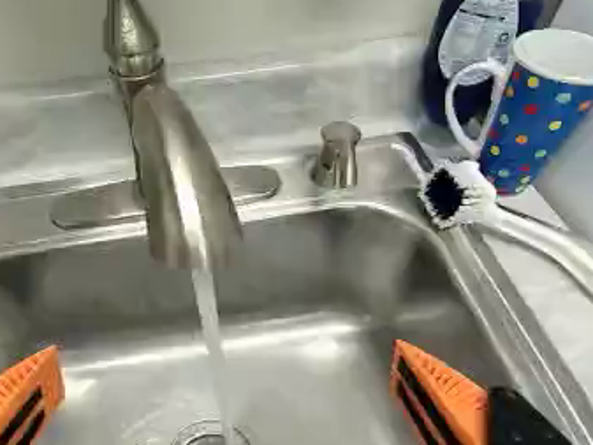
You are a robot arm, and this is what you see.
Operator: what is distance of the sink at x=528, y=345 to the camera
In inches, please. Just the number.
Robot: 15.4
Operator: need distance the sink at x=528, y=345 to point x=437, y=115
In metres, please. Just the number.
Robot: 0.277
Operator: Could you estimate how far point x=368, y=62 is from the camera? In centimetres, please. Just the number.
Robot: 51.7
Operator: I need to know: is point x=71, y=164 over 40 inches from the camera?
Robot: no
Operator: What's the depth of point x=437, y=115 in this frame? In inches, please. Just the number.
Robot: 21.2
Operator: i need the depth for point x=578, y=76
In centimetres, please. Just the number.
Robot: 41.7
